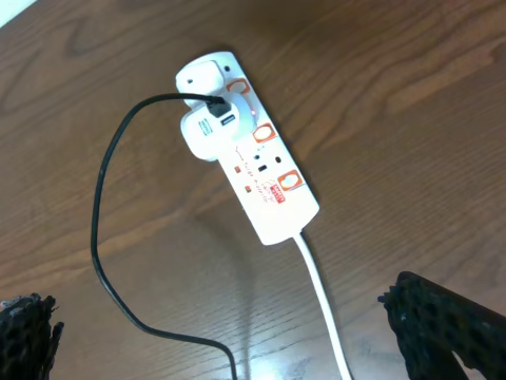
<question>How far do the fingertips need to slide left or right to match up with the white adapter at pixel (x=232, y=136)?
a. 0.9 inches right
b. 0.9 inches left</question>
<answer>a</answer>
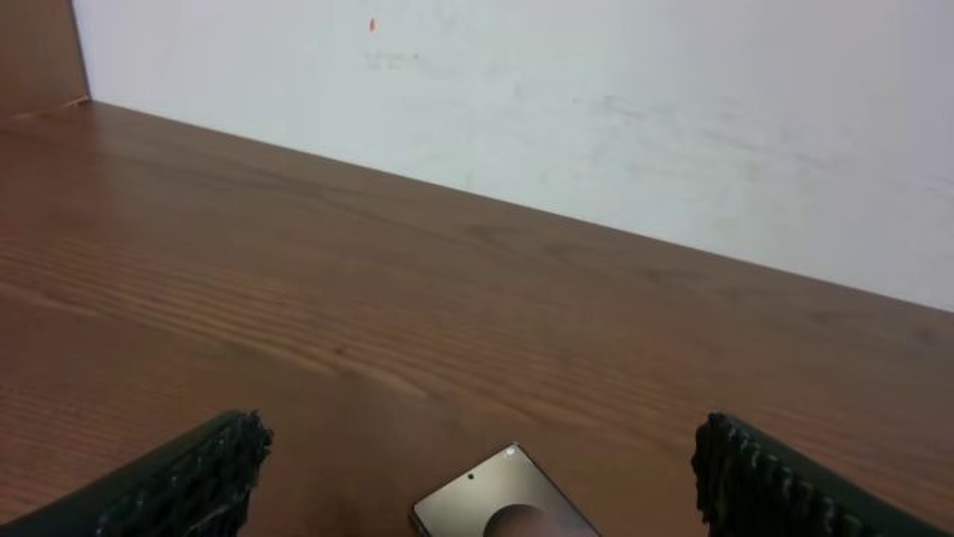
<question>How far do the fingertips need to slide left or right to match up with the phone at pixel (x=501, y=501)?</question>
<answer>0.5 inches right</answer>
